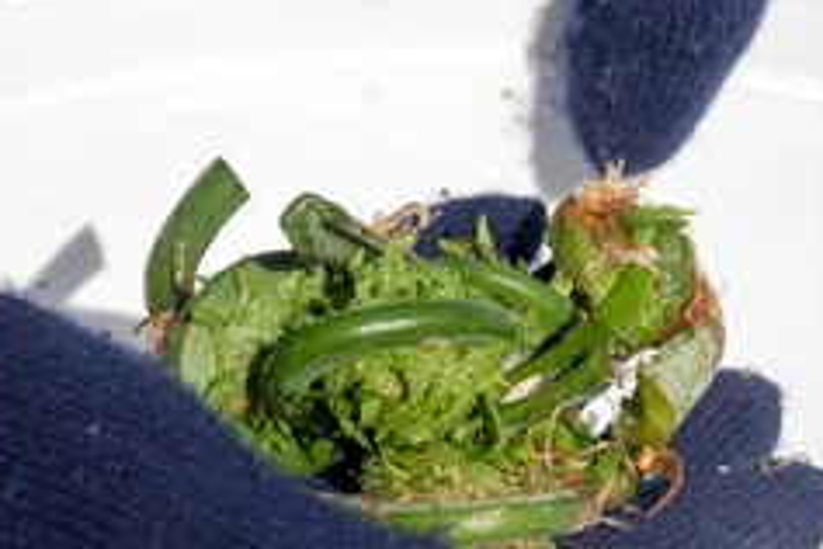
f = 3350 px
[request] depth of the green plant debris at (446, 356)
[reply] About 70.5 centimetres.
